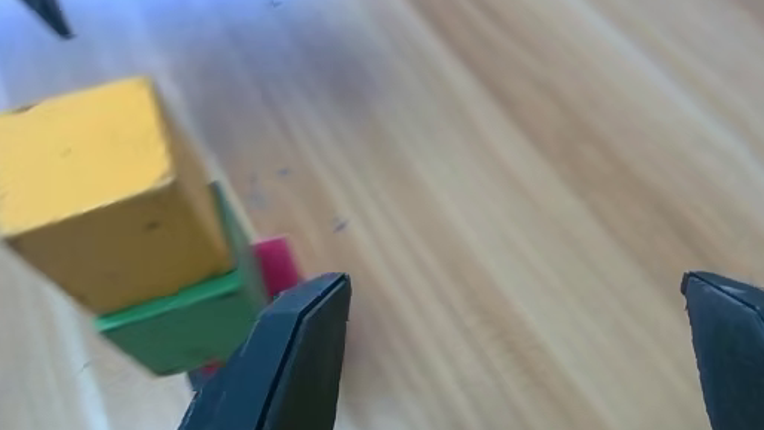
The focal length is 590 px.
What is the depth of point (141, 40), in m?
0.329
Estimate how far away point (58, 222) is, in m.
0.129
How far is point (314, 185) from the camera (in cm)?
28.0
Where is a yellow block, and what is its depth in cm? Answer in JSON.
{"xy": [104, 204], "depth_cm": 13.1}
